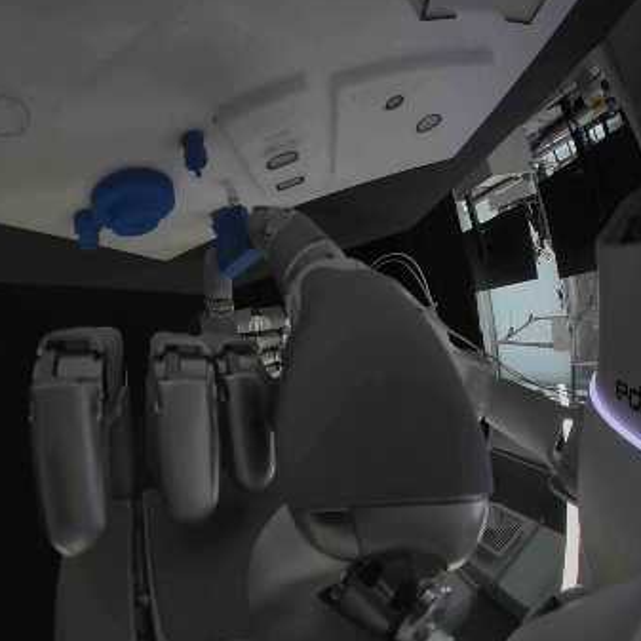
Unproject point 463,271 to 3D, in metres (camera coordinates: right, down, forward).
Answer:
(0.867, -0.228, 1.424)

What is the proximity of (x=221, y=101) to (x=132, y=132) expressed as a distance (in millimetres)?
50

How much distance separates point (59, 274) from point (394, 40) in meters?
0.35

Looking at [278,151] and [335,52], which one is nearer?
[335,52]

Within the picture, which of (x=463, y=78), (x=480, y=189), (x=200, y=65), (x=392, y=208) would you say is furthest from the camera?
(x=480, y=189)

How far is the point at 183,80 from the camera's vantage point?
0.277ft

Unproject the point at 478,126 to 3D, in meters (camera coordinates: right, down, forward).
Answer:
(0.163, -0.149, 0.203)

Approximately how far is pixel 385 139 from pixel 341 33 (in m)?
0.10

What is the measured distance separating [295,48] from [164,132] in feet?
0.26

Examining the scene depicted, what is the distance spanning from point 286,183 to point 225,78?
0.374ft

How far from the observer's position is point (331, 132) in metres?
0.16

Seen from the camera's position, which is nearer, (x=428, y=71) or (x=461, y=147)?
(x=428, y=71)

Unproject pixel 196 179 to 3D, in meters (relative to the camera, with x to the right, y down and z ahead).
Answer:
(-0.090, -0.085, 0.163)

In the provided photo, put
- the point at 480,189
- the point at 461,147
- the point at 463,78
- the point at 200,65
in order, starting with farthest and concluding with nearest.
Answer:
the point at 480,189, the point at 461,147, the point at 463,78, the point at 200,65

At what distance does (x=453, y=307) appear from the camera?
1.43 meters

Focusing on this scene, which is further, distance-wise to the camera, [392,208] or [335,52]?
[392,208]

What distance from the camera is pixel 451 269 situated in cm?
144.8

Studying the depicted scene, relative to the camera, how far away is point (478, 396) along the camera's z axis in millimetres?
461

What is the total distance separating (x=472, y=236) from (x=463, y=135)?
1593 millimetres

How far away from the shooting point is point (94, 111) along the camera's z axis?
69 millimetres

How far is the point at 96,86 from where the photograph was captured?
6.0 cm

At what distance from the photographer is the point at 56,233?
12.0 cm

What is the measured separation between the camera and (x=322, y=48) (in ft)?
0.32
